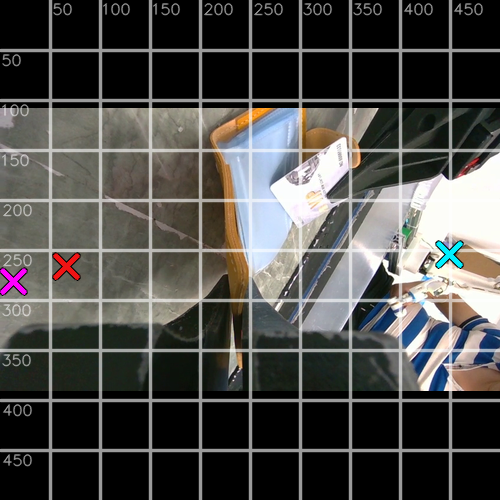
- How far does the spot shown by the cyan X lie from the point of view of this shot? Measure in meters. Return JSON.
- {"result_m": 2.068}
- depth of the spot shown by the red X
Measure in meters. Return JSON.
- {"result_m": 0.105}
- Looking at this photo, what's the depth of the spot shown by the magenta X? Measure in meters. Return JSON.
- {"result_m": 0.094}
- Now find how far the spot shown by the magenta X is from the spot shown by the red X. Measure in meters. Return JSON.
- {"result_m": 0.017}
